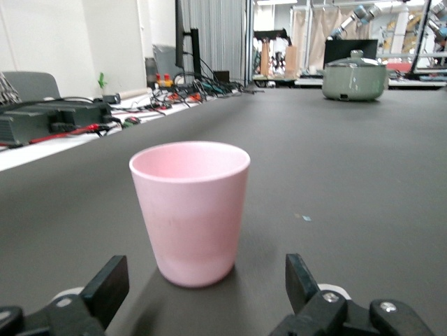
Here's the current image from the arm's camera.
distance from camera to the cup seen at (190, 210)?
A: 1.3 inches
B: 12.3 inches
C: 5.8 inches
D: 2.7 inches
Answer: C
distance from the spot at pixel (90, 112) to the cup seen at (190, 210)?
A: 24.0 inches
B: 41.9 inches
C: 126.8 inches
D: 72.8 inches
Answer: A
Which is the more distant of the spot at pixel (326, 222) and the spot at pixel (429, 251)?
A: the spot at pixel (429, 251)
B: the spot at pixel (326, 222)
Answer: B
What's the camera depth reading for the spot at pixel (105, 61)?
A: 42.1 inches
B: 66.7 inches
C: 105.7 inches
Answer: C
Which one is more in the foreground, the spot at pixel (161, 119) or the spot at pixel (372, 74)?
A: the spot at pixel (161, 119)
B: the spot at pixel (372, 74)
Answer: A
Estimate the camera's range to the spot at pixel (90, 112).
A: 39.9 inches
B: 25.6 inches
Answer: B
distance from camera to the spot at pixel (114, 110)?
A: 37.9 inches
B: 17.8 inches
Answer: A
